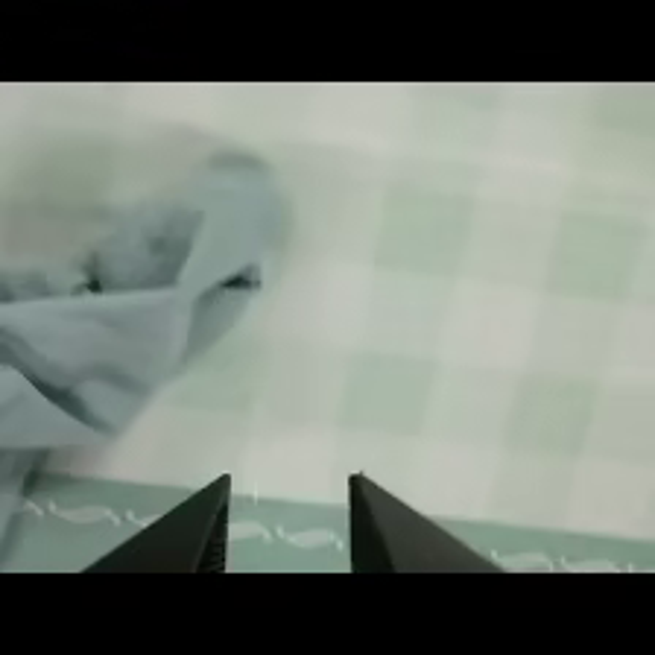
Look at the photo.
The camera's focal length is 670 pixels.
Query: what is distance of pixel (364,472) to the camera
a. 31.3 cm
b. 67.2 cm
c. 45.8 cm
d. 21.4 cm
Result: a
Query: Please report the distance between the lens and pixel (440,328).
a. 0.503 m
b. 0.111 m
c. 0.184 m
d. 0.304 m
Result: d
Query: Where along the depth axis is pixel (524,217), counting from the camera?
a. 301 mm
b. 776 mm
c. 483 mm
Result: a
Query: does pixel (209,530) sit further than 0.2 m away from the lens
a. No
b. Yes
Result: a
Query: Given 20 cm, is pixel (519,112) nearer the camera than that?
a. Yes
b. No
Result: b
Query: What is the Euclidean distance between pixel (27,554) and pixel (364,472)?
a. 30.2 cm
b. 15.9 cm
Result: b
